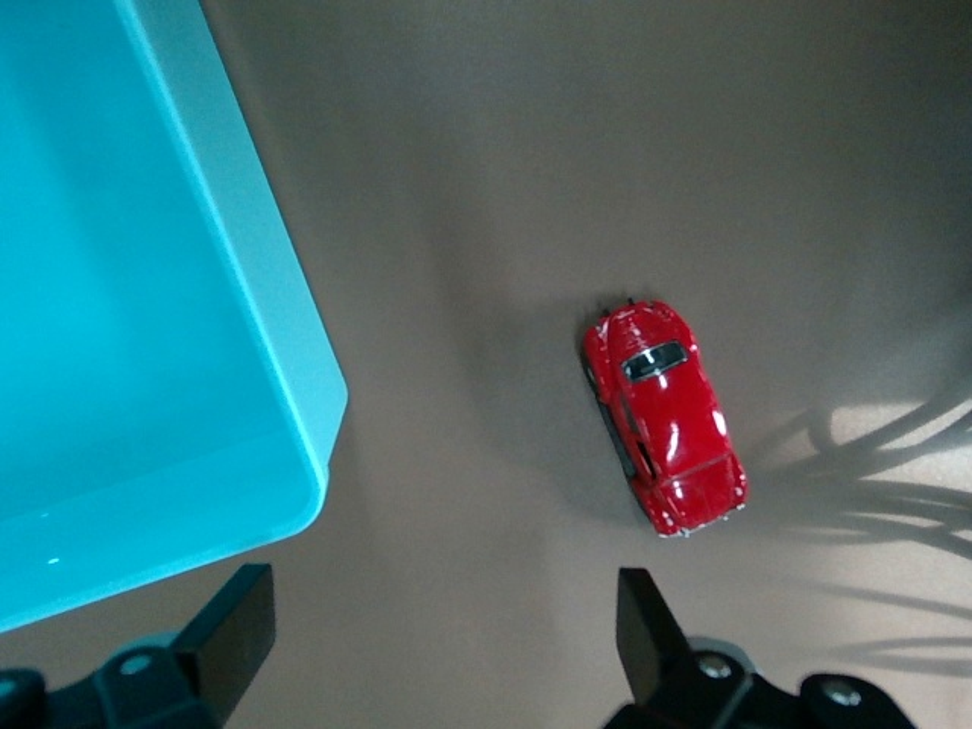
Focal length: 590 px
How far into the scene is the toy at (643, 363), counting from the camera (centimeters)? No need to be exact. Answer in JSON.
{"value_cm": 24}

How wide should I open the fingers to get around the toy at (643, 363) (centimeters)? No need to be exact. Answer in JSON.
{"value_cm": 5}

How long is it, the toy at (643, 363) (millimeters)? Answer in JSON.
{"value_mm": 99}

